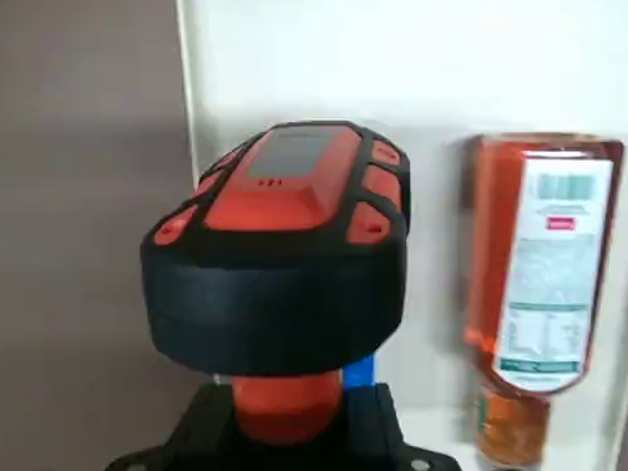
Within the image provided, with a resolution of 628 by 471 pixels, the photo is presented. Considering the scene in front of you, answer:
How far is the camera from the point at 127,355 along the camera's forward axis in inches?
13.31

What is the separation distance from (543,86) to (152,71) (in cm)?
21.9

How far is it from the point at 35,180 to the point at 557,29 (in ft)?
1.048

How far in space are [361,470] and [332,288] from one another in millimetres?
49

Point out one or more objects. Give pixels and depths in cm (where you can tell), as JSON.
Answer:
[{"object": "oriental leaf beverage", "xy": [545, 264], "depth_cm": 22.7}, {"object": "barcode scanner", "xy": [280, 246]}]

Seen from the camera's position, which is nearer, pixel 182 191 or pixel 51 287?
pixel 182 191

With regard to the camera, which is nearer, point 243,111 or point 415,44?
point 415,44

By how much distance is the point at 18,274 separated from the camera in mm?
332

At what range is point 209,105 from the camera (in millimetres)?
284

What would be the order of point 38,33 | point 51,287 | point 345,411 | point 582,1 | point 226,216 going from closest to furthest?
point 226,216
point 345,411
point 582,1
point 38,33
point 51,287

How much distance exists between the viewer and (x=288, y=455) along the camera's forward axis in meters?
0.112

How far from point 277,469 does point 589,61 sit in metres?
0.256

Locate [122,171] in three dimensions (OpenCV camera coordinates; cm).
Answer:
(-11.8, -4.0, 30.3)

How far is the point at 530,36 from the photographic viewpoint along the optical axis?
0.254m

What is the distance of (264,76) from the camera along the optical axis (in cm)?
27.6

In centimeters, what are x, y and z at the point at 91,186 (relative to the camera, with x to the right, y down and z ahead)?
(-14.0, -3.1, 30.8)

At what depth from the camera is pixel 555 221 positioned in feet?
0.725

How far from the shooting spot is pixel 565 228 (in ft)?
0.726
